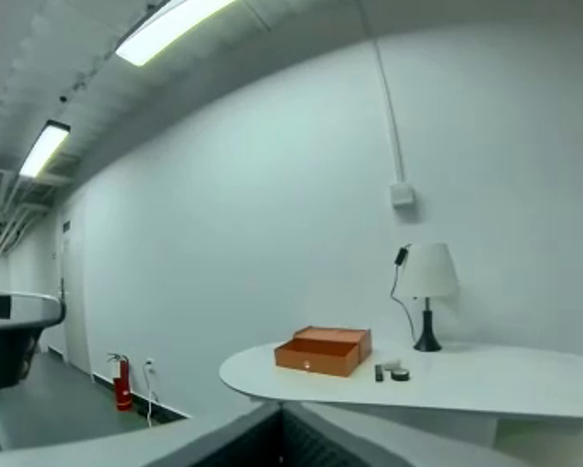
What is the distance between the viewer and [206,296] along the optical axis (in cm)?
143.1

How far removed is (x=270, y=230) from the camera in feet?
4.23

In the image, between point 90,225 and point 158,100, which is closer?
point 158,100

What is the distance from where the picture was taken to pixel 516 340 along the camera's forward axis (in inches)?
29.37

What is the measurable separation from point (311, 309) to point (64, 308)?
1041 mm

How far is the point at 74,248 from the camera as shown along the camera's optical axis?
2.49 meters

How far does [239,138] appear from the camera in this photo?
1463 millimetres

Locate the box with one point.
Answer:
[323, 352]

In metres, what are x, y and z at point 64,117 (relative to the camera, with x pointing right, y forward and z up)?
(-2.125, 1.930, 1.177)

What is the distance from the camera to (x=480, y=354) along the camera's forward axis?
66.1 cm

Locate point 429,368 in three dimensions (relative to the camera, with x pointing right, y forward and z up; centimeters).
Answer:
(39.3, 61.7, -36.7)

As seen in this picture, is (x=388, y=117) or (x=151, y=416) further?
(x=151, y=416)

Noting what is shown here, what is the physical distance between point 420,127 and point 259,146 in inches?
31.47

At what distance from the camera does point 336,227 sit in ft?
3.74

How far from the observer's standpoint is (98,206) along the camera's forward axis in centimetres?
224.1

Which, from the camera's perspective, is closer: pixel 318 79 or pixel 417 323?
pixel 417 323

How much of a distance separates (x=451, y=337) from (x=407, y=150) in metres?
0.78

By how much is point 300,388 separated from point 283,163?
103.9 cm
